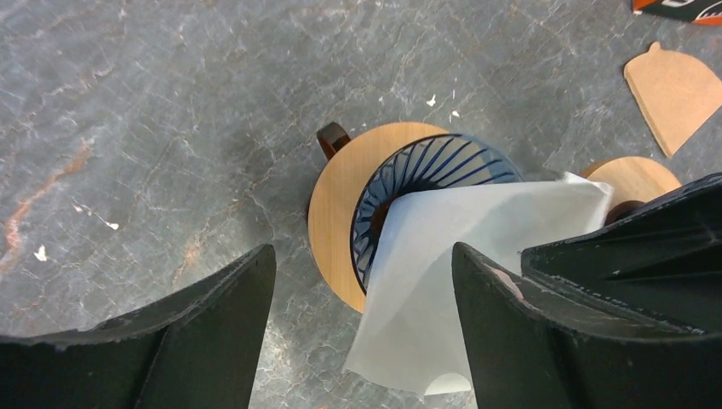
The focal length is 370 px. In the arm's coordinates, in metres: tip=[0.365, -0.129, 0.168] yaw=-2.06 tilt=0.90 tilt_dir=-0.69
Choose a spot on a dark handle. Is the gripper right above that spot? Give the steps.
Dark handle: at (332, 135)
Where the gripper would land: (337, 237)
Offset right in the image ≈ 0.002 m
Offset up in the image ≈ 0.061 m
Image right, in the arm's axes = (cos(yaw), sin(yaw)) = (cos(-2.06), sin(-2.06)) = (-0.470, -0.883)
Image up, in the arm's axes = (-sin(yaw), cos(yaw)) = (0.883, -0.470)
Move = offset right × image right + offset up × image up = 0.002 × (-0.470, -0.883) + 0.061 × (0.883, -0.470) = (0.053, -0.030) m
Goal = tip + move = (0.365, -0.129) + (0.053, -0.030) = (0.418, -0.159) m
Distance to move = √(0.053² + (-0.030)²) = 0.061 m
Lined up (within 0.02 m)? 0.061 ≥ 0.02, so no
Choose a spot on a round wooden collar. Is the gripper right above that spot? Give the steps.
Round wooden collar: at (352, 166)
Where the gripper would land: (337, 237)
Offset right in the image ≈ 0.009 m
Offset up in the image ≈ 0.040 m
Image right, in the arm's axes = (cos(yaw), sin(yaw)) = (cos(-2.06), sin(-2.06)) = (-0.470, -0.883)
Image up, in the arm's axes = (-sin(yaw), cos(yaw)) = (0.883, -0.470)
Move = offset right × image right + offset up × image up = 0.009 × (-0.470, -0.883) + 0.040 × (0.883, -0.470) = (0.031, -0.027) m
Goal = tip + move = (0.365, -0.129) + (0.031, -0.027) = (0.396, -0.156) m
Distance to move = √(0.031² + (-0.027)²) = 0.041 m
Lined up (within 0.02 m)? 0.041 ≥ 0.02, so no
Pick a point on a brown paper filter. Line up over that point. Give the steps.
Brown paper filter: at (675, 85)
Where the gripper would land: (337, 237)
Offset right in the image ≈ 0.385 m
Offset up in the image ≈ 0.141 m
Image right, in the arm's axes = (cos(yaw), sin(yaw)) = (cos(-2.06), sin(-2.06)) = (-0.470, -0.883)
Image up, in the arm's axes = (-sin(yaw), cos(yaw)) = (0.883, -0.470)
Move = offset right × image right + offset up × image up = 0.385 × (-0.470, -0.883) + 0.141 × (0.883, -0.470) = (-0.056, -0.406) m
Goal = tip + move = (0.365, -0.129) + (-0.056, -0.406) = (0.309, -0.535) m
Distance to move = √((-0.056)² + (-0.406)²) = 0.410 m
Lined up before the move (within 0.02 m)? 0.410 ≥ 0.02, so no
